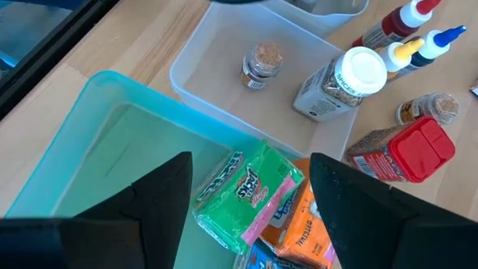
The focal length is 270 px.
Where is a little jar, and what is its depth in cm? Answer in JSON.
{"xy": [264, 58], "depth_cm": 27.5}
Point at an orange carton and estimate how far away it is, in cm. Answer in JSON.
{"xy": [294, 235], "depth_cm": 17.6}
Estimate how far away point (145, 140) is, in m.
0.295
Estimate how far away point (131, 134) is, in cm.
29.5
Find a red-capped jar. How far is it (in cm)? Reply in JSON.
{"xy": [400, 153], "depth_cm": 25.5}
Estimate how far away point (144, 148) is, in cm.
29.4
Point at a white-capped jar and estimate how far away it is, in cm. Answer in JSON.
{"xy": [351, 77], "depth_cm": 23.2}
